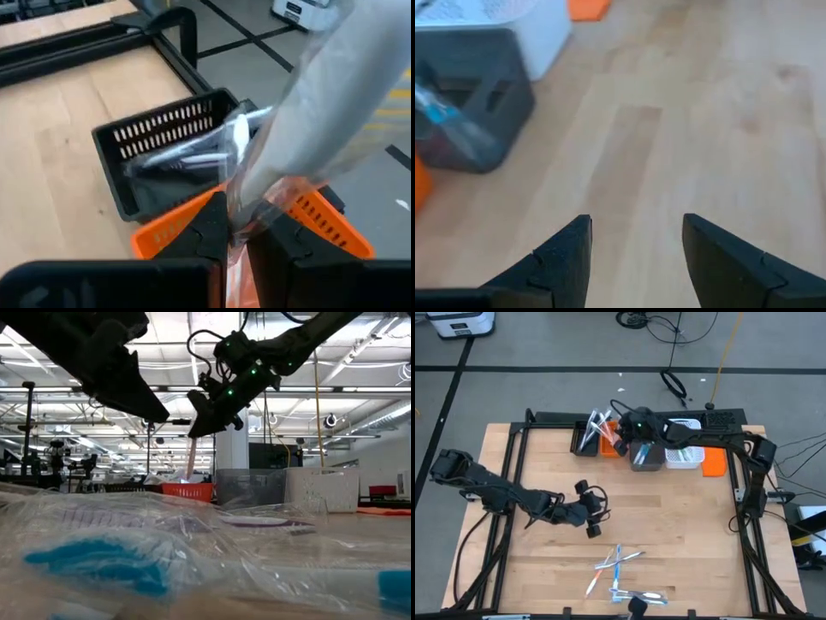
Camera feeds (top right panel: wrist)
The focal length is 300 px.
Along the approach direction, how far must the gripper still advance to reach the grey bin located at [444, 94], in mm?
roughly 325 millimeters
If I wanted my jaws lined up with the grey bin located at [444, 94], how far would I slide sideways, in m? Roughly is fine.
left: 0.23 meters
